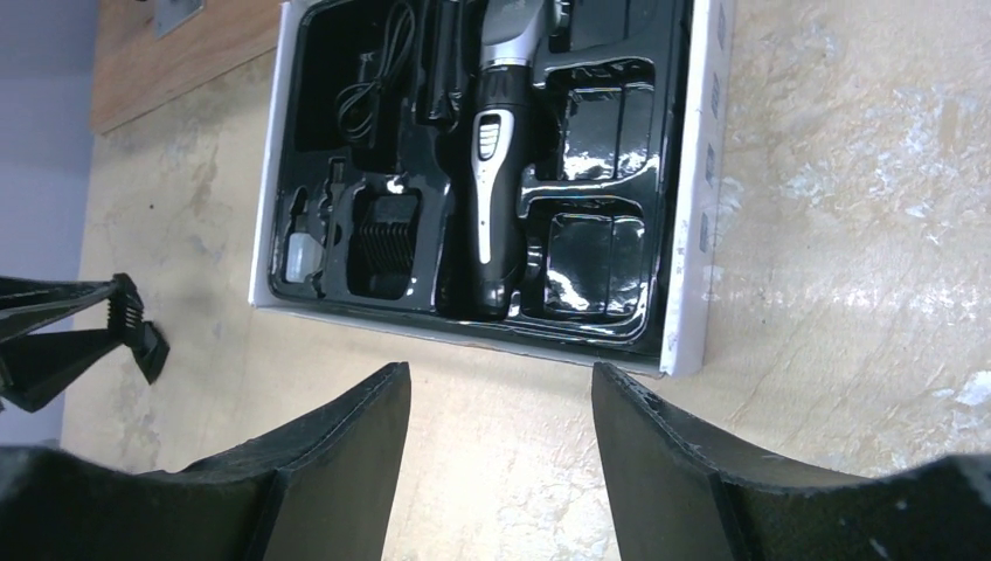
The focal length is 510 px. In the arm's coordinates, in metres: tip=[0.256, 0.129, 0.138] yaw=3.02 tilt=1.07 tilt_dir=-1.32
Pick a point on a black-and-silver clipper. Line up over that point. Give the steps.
Black-and-silver clipper: at (514, 26)
Going straight down, the gripper lands at: (640, 371)
Error right in the picture ≈ -0.038 m
Error up in the picture ≈ 0.170 m
Picture right, in the arm's axes = (cos(yaw), sin(yaw)) = (cos(3.02), sin(3.02)) = (-0.993, 0.121)
Picture up, in the arm's axes = (-sin(yaw), cos(yaw)) = (-0.121, -0.993)
Move = error right × picture right + error up × picture up = -0.038 × (-0.993, 0.121) + 0.170 × (-0.121, -0.993) = (0.017, -0.173) m
Goal = tip + move = (0.256, 0.129) + (0.017, -0.173) = (0.273, -0.044) m
Length of the move = √(0.017² + (-0.173)²) = 0.174 m
Lined up already (within 0.02 m)? 0.174 ≥ 0.02, so no
